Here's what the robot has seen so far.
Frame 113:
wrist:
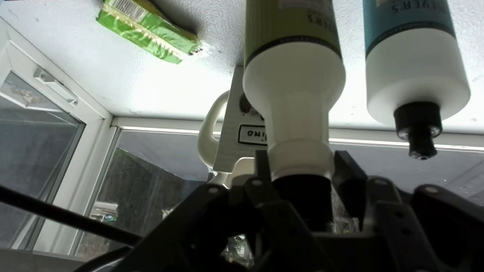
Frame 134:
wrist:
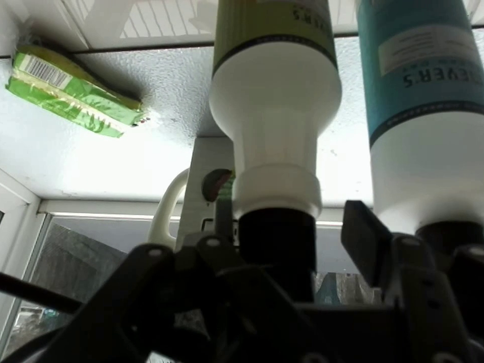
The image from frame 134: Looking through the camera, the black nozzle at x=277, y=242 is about 14.9 cm away.
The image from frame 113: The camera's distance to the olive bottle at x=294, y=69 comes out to 16.3 cm.
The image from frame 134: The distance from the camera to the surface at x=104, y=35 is 31.3 cm.
